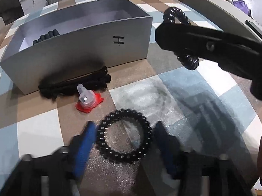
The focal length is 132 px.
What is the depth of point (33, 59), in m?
0.111
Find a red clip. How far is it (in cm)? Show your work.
Location: (88, 103)
Edge pixels: (80, 111), (92, 90)
Size in the image = √((92 − 80)² + (111 − 90)²) = 24 px
Actual size ≈ 2.5 cm
Depth = focal length × actual size / size in the image = 132 × 2.5 / 24 = 13.8 cm
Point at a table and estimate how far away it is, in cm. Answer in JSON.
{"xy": [199, 99], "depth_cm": 14.2}
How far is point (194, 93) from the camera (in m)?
0.148
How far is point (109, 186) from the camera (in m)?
0.093
